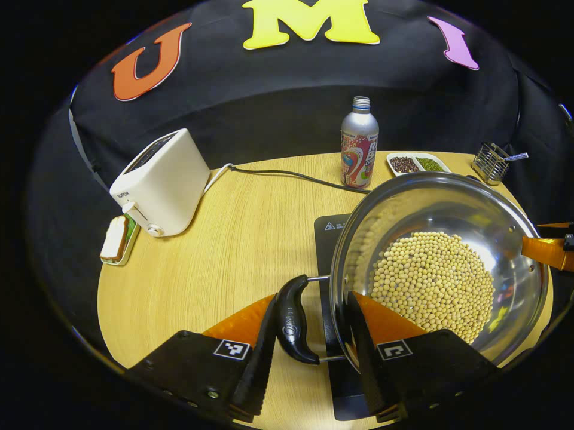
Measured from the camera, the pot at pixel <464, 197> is 148 mm away.
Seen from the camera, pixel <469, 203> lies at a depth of 148 mm.
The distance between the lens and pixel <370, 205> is 151 mm.
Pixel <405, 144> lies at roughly 468 mm from the camera.
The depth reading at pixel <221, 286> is 259 mm.
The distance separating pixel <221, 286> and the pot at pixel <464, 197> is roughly 356 mm.
